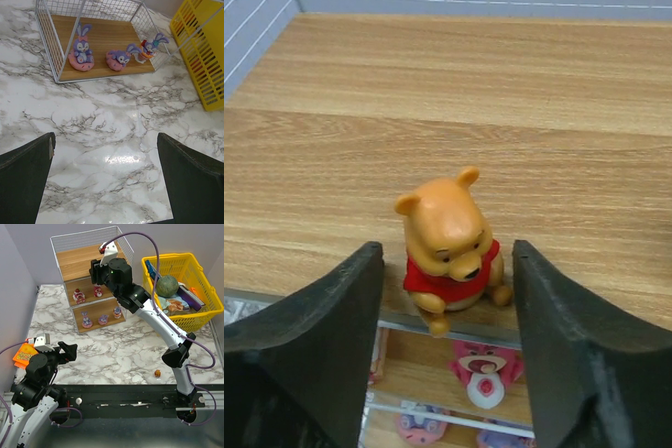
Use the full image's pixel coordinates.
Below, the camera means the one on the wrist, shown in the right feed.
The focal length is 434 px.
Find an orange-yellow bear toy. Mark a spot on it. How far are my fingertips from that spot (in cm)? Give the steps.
Where the fingertips would meet: pixel (446, 250), depth ≈ 14.9 cm
Orange-yellow bear toy: pixel (450, 240), depth ≈ 10.9 cm
Ahead = object depth − fingertip depth = 10.9 − 14.9 = -4.0 cm
Right of the fingertips ≈ 0.2 cm
Down from the fingertips ≈ -0.8 cm
Total distance = √(ahead² + right² + down²) = √((-4.0)² + 0.2² + (-0.8)²) = 4.1 cm
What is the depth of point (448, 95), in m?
0.213
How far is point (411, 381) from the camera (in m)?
0.288
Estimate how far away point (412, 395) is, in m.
0.282
